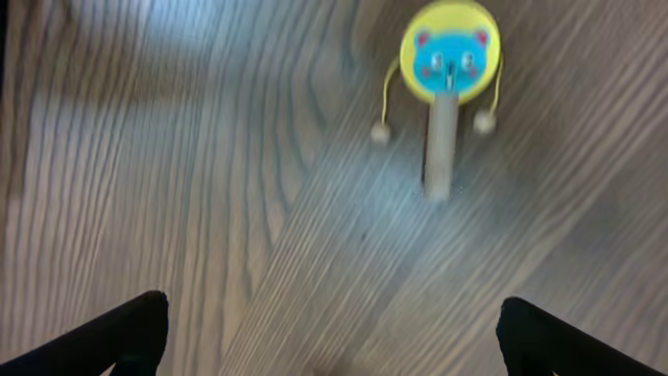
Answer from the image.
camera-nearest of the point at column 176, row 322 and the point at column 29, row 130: the point at column 29, row 130
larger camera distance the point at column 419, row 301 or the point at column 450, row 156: the point at column 419, row 301
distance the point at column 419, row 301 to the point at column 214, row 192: 0.16 m
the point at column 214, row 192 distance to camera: 0.23 m
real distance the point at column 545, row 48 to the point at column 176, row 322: 0.31 m
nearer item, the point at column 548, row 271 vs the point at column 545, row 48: the point at column 545, row 48
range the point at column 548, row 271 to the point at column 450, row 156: 0.11 m
